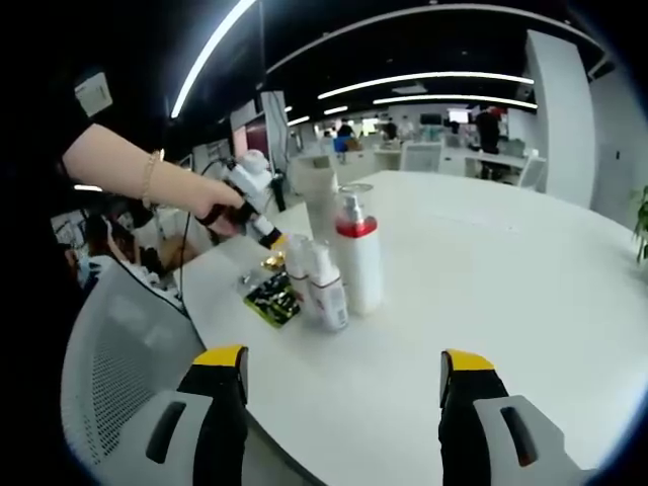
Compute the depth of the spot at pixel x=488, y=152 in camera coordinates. 2.27 m
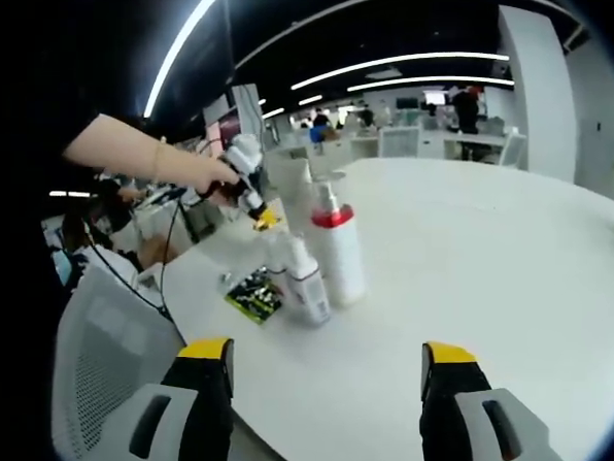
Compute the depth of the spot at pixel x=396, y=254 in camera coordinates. 0.34 m
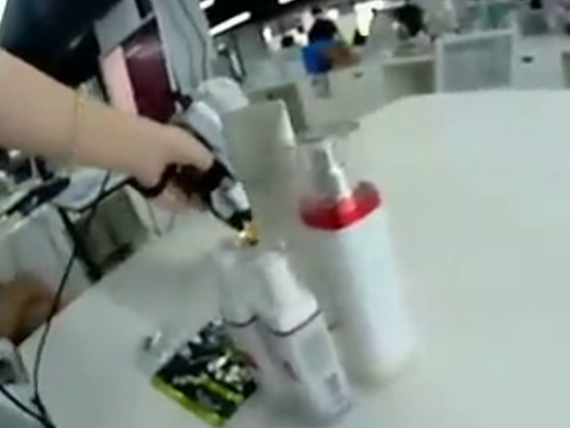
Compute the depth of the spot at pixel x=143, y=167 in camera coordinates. 0.40 m
